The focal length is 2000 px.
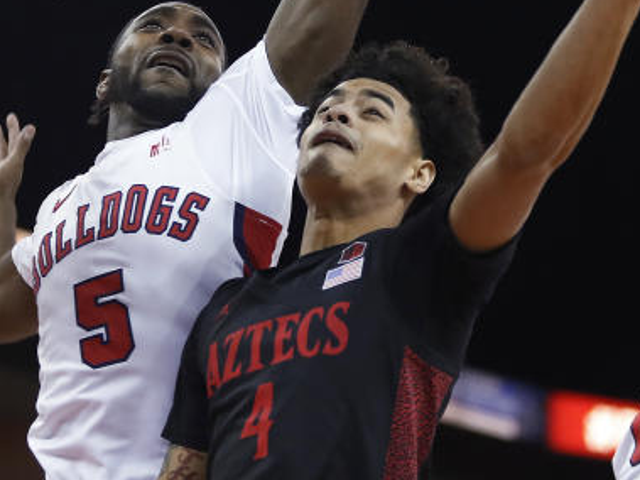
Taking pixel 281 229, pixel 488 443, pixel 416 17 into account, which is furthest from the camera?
pixel 488 443

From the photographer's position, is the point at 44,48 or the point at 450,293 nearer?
the point at 450,293

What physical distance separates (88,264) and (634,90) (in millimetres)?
13526

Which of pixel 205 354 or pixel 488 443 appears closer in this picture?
pixel 205 354

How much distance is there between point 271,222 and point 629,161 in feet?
48.8

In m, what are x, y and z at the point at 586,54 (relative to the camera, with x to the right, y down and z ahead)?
(0.38, -0.26, 2.84)

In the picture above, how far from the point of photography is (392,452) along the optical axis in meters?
3.02

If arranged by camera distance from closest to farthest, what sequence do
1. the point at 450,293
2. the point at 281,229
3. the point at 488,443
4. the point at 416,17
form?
the point at 450,293 → the point at 281,229 → the point at 416,17 → the point at 488,443

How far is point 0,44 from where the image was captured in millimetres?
15971

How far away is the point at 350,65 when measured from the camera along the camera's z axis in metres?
3.49

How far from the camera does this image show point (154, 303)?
3.56 meters

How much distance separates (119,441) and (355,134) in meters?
0.71

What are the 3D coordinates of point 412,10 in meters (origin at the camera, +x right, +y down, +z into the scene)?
(0.71, -1.74, 15.20)

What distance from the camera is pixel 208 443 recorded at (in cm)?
321

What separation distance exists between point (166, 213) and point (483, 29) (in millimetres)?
12196

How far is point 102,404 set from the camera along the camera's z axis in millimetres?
3538

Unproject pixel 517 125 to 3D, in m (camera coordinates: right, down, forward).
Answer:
(0.28, -0.16, 2.88)

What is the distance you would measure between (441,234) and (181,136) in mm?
839

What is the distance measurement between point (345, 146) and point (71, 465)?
0.78m

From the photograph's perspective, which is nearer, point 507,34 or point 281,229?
point 281,229

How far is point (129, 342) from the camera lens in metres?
3.55

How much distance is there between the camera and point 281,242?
3801 mm

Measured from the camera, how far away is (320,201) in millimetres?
3277
